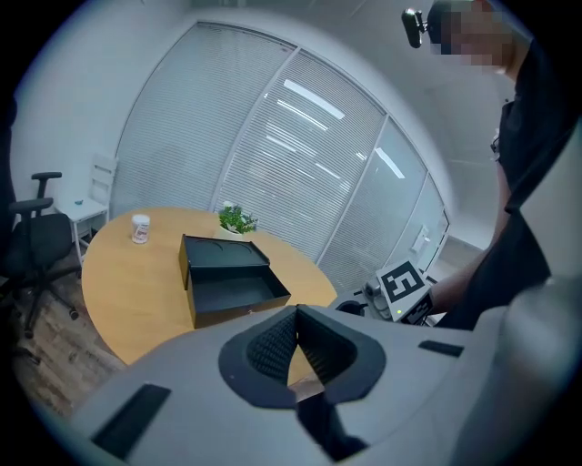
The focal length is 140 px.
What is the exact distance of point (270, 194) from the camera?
105.4cm

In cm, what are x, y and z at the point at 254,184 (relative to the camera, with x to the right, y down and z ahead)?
(-29.6, -38.5, 99.8)

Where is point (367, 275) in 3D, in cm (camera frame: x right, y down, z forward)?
(102.4, 56.0, 169.4)

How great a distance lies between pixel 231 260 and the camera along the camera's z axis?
35.6 cm

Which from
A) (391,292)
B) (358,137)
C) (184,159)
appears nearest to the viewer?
(391,292)

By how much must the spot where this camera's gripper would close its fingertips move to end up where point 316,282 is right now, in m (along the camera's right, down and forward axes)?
(0.100, 0.170, 0.500)

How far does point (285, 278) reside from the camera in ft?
1.749

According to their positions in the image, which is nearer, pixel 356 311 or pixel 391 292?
pixel 391 292

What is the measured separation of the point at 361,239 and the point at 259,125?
4.813ft

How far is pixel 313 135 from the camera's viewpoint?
0.963 metres

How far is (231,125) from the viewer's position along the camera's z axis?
79.5 centimetres

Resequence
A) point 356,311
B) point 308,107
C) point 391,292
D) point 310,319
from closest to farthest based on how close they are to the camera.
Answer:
point 310,319 → point 391,292 → point 356,311 → point 308,107

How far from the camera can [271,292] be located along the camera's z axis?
1.314ft

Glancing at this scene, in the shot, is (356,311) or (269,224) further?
(269,224)

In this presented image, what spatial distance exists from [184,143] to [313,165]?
1.022m

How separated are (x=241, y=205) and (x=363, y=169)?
116.0cm

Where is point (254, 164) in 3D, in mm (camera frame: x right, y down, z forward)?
(-290, -528, 945)

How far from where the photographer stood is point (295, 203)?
1.128 m

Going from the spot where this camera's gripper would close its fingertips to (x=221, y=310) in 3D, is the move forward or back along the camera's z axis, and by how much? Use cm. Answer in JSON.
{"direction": "forward", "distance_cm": 10.3}

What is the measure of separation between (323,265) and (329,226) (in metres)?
0.436

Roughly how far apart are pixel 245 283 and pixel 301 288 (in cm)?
22.4

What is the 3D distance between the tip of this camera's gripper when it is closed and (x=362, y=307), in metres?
0.164

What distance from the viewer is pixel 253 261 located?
1.340 ft

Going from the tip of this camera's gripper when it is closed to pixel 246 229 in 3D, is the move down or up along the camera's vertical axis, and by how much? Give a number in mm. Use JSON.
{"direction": "up", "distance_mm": 73}

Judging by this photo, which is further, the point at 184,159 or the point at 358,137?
the point at 358,137

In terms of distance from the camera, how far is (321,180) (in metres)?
1.112

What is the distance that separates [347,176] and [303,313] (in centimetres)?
131.1
